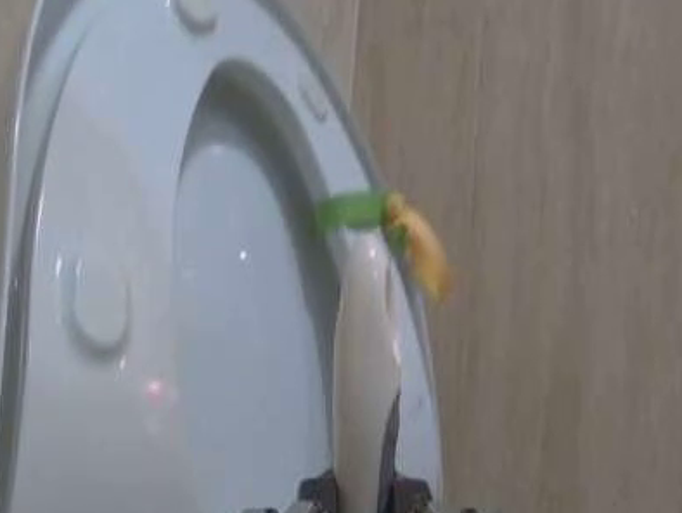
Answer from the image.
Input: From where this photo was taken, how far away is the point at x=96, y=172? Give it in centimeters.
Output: ~29.8cm.
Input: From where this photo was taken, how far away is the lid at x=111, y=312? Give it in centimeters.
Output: ~26.6cm.
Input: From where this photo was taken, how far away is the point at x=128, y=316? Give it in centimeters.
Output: ~27.5cm.
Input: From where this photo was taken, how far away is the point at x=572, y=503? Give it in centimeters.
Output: ~71.1cm.
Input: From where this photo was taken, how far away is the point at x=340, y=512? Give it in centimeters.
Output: ~17.7cm.
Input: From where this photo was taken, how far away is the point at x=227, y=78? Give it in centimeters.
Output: ~44.5cm.
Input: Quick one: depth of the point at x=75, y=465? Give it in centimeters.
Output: ~22.8cm.
